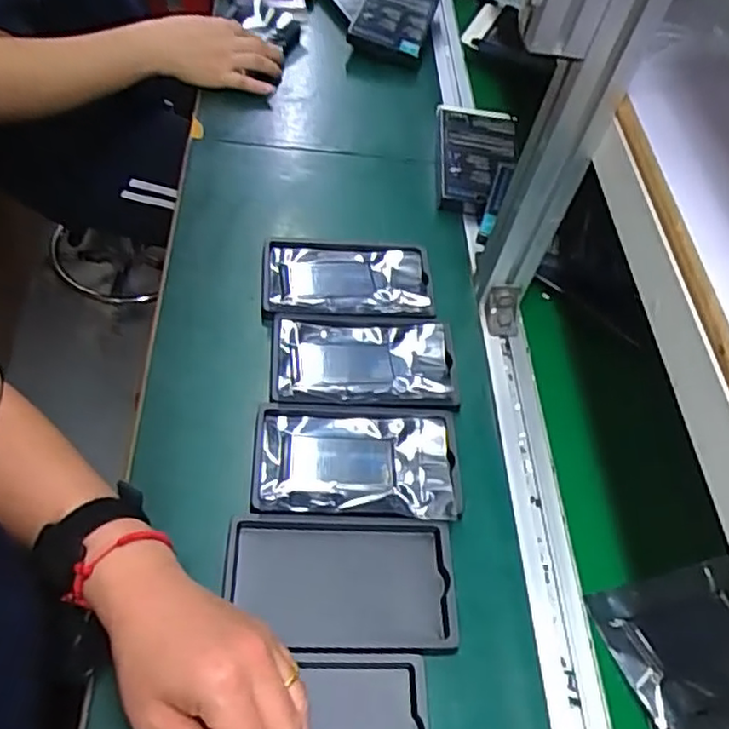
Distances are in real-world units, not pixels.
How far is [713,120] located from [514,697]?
0.421m

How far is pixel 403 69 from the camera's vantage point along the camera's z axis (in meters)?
0.849

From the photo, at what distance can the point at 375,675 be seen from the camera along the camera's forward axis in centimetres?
44.0

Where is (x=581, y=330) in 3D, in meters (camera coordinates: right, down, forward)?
(0.218, -0.034, 0.677)

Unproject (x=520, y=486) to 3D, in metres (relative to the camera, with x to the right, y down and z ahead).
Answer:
(0.127, 0.099, 0.547)

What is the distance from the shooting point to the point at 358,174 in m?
0.728

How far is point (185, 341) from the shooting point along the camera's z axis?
57.3cm

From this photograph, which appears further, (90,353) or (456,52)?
(90,353)

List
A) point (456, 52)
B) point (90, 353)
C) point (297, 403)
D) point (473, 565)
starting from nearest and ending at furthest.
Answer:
1. point (473, 565)
2. point (297, 403)
3. point (456, 52)
4. point (90, 353)

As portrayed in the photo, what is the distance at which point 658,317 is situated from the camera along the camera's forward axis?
0.410 m

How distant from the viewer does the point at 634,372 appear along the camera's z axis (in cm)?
66.9

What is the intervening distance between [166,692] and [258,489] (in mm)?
179

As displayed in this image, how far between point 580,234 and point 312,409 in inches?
11.36

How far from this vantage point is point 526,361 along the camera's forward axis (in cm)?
62.1

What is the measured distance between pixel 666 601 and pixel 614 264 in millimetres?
289

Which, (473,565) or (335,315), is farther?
(335,315)

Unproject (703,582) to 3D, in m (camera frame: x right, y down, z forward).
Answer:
(0.262, 0.168, 0.520)

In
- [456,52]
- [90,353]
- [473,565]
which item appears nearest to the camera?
[473,565]

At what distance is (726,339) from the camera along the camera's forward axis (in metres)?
0.358

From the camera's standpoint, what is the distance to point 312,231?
656 mm

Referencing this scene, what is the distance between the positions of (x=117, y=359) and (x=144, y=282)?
0.170 metres

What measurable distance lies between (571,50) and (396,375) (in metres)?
0.276

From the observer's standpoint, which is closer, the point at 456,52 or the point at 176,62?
the point at 176,62
